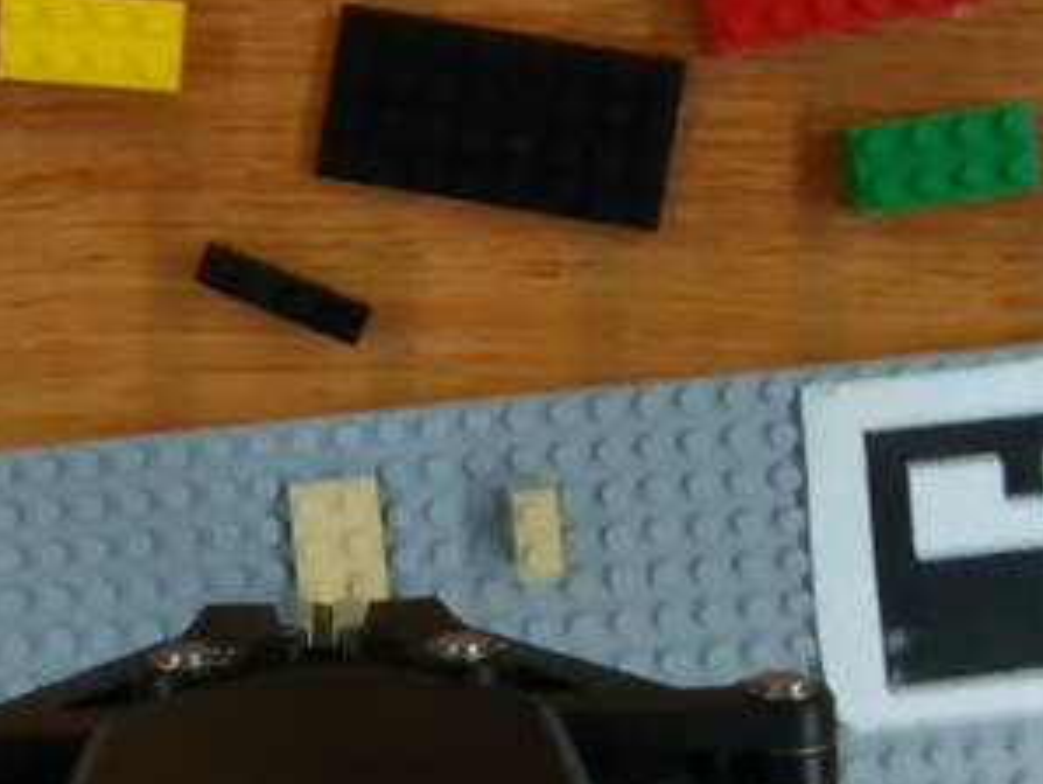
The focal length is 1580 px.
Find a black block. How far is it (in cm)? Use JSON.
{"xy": [505, 117], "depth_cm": 28.7}
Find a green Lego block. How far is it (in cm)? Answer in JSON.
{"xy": [946, 159], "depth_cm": 28.4}
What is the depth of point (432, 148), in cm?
28.7
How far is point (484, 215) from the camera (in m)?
0.29
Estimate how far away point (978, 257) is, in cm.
29.6
